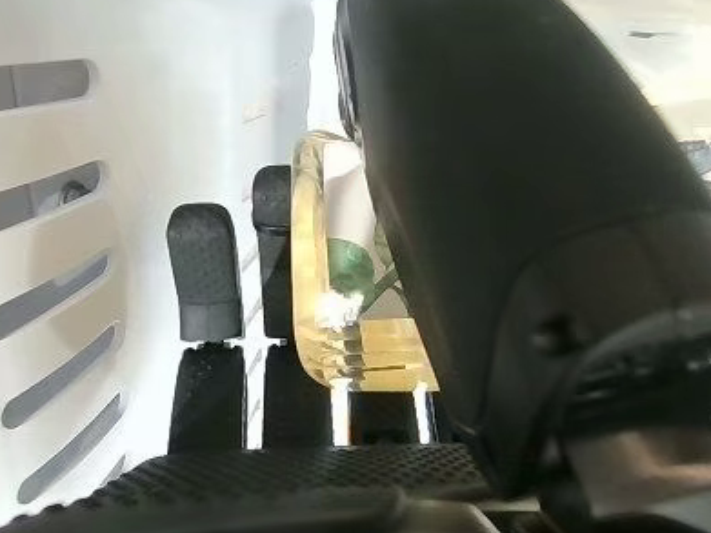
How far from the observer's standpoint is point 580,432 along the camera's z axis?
52 mm

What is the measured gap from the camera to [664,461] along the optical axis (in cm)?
5.0

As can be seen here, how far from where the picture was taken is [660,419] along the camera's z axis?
2.05 inches

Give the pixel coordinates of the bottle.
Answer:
(355, 277)

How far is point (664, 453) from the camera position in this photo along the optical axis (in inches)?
2.00

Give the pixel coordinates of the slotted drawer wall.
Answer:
[33,266]
